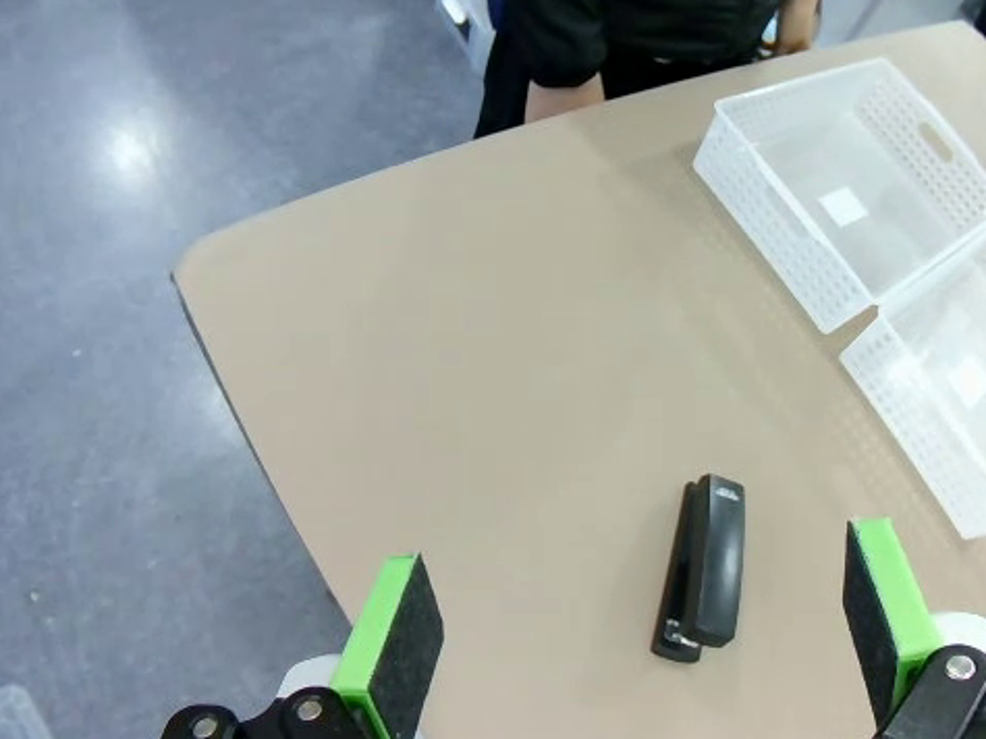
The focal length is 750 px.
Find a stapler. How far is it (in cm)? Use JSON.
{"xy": [704, 565], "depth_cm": 43.4}
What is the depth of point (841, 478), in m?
0.552
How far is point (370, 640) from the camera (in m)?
0.112
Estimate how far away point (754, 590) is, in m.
0.488
